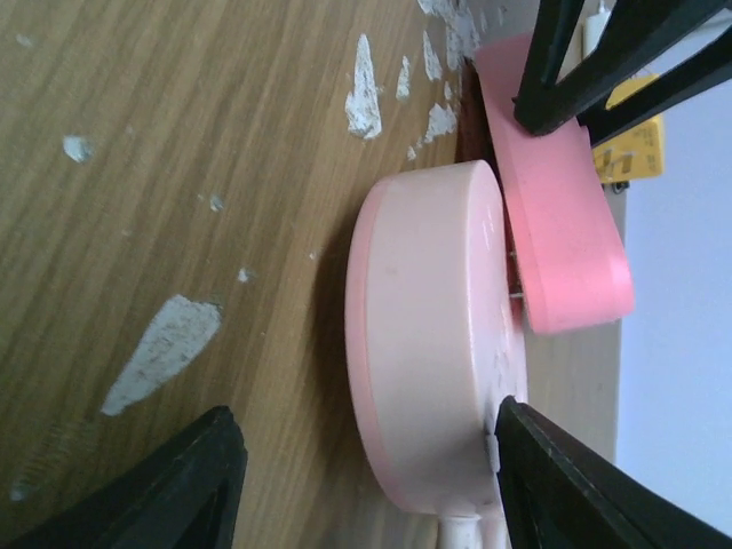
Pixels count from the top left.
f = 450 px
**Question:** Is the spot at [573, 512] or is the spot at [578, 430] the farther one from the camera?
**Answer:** the spot at [578, 430]

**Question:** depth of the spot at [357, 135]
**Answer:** about 14.0 cm

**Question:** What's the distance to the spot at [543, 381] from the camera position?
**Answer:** about 29.4 cm

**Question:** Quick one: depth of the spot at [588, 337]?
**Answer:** about 40.5 cm

